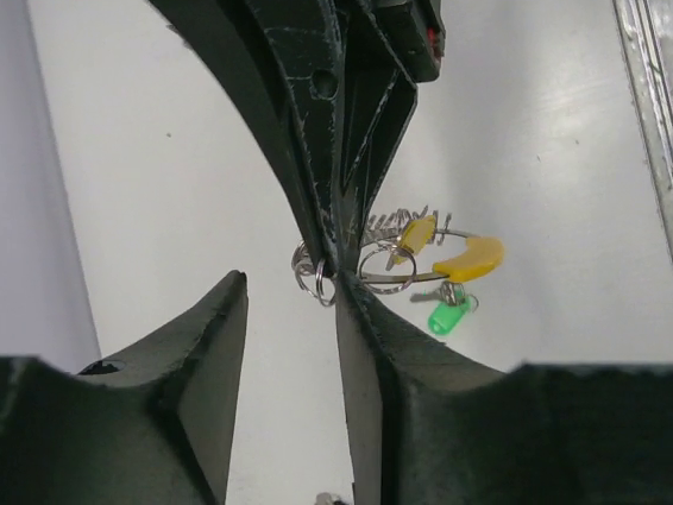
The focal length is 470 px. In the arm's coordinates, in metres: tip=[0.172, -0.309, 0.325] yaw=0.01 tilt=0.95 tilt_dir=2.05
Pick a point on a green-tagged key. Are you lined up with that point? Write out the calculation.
Green-tagged key: pixel (450, 316)
Where the gripper would land if it went straight down: (353, 263)
Gap right in the picture ≈ -0.027 m, after correcting for the viewing angle (in raw pixels, the point is right of the landing spot)
Gap up in the picture ≈ -0.083 m
Picture right, in the arm's axes = (cos(yaw), sin(yaw)) = (cos(0.01), sin(0.01)) = (1.000, 0.010)
Picture up, in the arm's axes = (-sin(yaw), cos(yaw)) = (-0.010, 1.000)
Move = gap right × picture right + gap up × picture up = -0.027 × (1.000, 0.010) + (-0.083) × (-0.010, 1.000) = (-0.026, -0.083) m
Target = tip + move = (0.172, -0.309) + (-0.026, -0.083) = (0.146, -0.392) m
Length of the move = √((-0.026)² + (-0.083)²) = 0.087 m
Lined up (within 0.02 m)? 0.087 ≥ 0.02, so no
